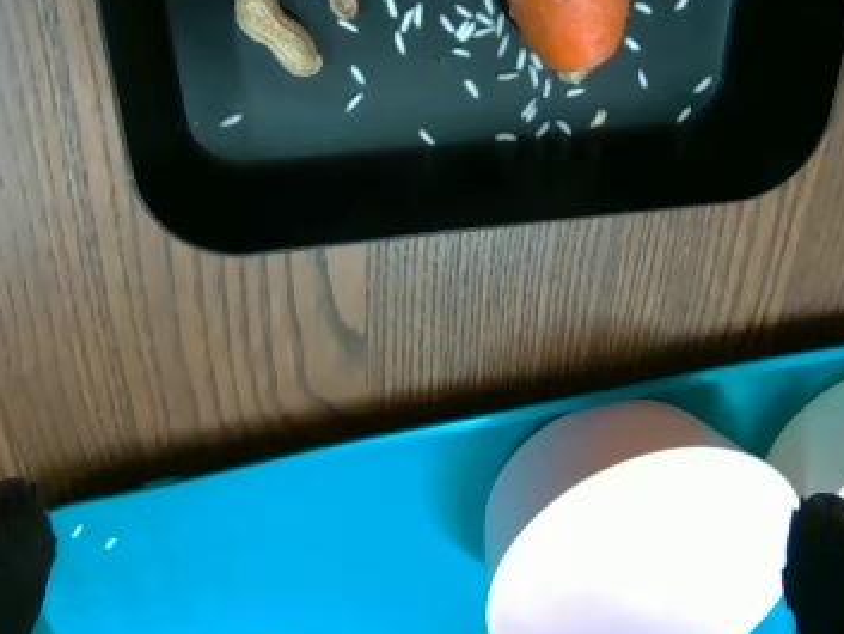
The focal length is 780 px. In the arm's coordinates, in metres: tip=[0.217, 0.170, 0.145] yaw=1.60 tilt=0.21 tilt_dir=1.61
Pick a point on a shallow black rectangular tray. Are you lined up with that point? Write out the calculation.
Shallow black rectangular tray: at (314, 178)
Spot straight below the gripper: (310, 142)
Gap right in the image ≈ 0.001 m
Gap up in the image ≈ -0.010 m
Image right, in the arm's axes = (cos(yaw), sin(yaw)) = (cos(1.60), sin(1.60)) = (-0.029, 1.000)
Image up, in the arm's axes = (-sin(yaw), cos(yaw)) = (-1.000, -0.029)
Move = gap right × image right + gap up × image up = 0.001 × (-0.029, 1.000) + (-0.010) × (-1.000, -0.029) = (0.010, 0.001) m
New position = tip + move = (0.217, 0.170) + (0.010, 0.001) = (0.227, 0.171) m
Distance to move = √(0.010² + 0.001²) = 0.010 m
Lined up (within 0.02 m)? 0.010 < 0.02, so yes
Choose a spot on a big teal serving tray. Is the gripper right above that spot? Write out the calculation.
Big teal serving tray: at (288, 565)
Spot straight below the gripper: (310, 142)
Gap right in the image ≈ -0.018 m
Gap up in the image ≈ -0.171 m
Image right, in the arm's axes = (cos(yaw), sin(yaw)) = (cos(1.60), sin(1.60)) = (-0.029, 1.000)
Image up, in the arm's axes = (-sin(yaw), cos(yaw)) = (-1.000, -0.029)
Move = gap right × image right + gap up × image up = -0.018 × (-0.029, 1.000) + (-0.171) × (-1.000, -0.029) = (0.172, -0.013) m
New position = tip + move = (0.217, 0.170) + (0.172, -0.013) = (0.389, 0.157) m
Distance to move = √(0.172² + (-0.013)²) = 0.172 m
Lined up (within 0.02 m)? 0.172 ≥ 0.02, so no
